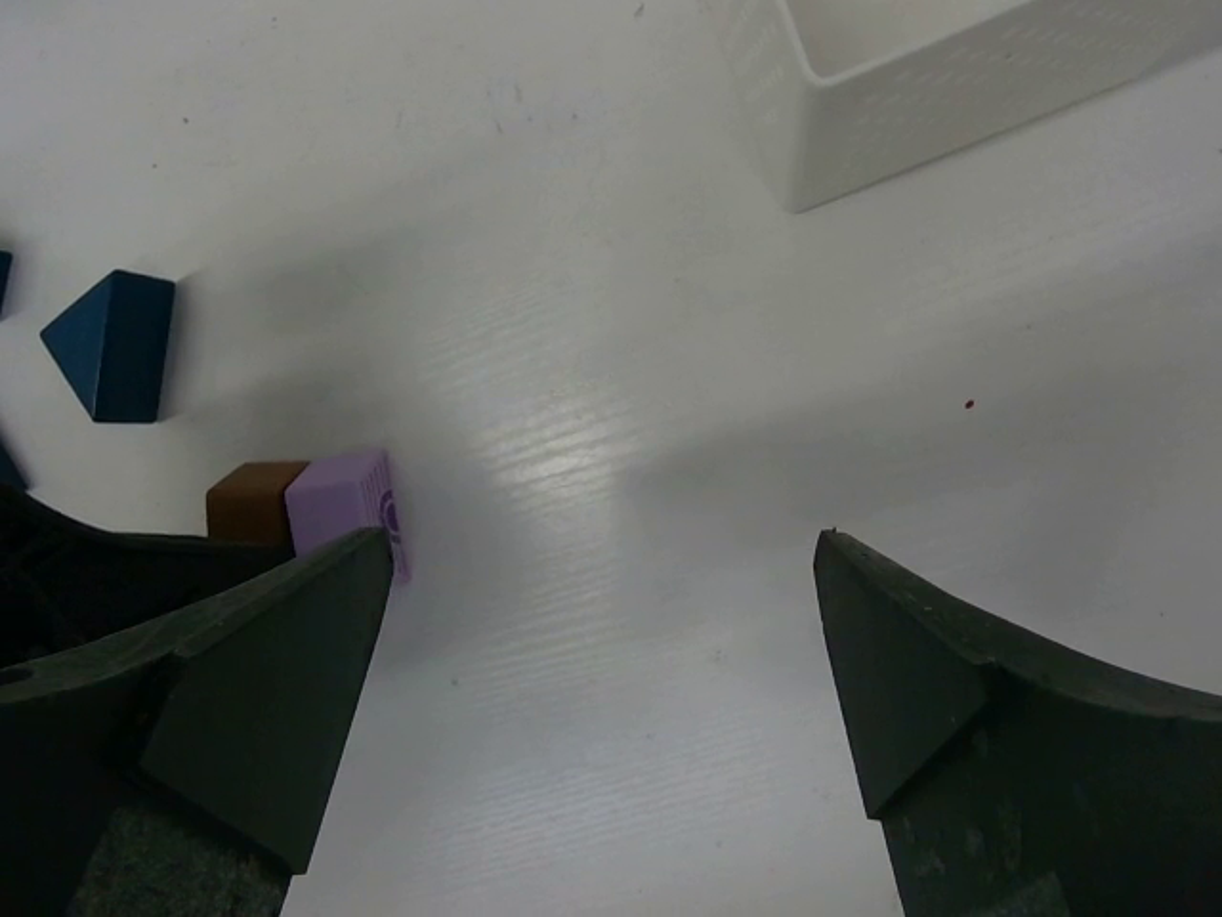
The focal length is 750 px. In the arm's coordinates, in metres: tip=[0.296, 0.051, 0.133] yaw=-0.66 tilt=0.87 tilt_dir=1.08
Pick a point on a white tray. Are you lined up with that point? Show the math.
White tray: pixel (917, 115)
Going straight down, the gripper lands at: (677, 501)
Error right in the image ~ 0.070 m
Error up in the image ~ 0.106 m
Image right, in the arm's axes = (cos(yaw), sin(yaw)) = (cos(-0.66), sin(-0.66)) = (0.790, -0.613)
Image up, in the arm's axes = (-sin(yaw), cos(yaw)) = (0.613, 0.790)
Move = error right * image right + error up * image up = 0.070 * (0.790, -0.613) + 0.106 * (0.613, 0.790) = (0.120, 0.041) m
New position = tip + move = (0.296, 0.051) + (0.120, 0.041) = (0.416, 0.092) m
Length of the move = sqrt(0.120**2 + 0.041**2) = 0.127 m
Lined up (within 0.02 m)? 0.127 >= 0.02, so no
